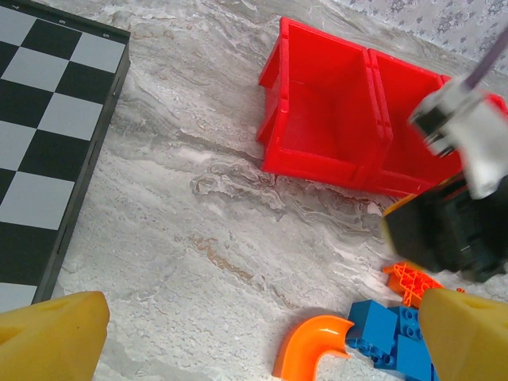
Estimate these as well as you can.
Viewing the camera frame correctly, on which side of the gripper is the curved orange arch, left or right?
a: right
b: left
Answer:
a
If the gripper and the curved orange arch were listed in the camera's left-to-right order, would the curved orange arch come last?
a: no
b: yes
Answer:
b
Would a rule saying the gripper must be to the right of the blue lego located at (371,335), in the camera's view, be satisfied?
a: no
b: yes
Answer:
a
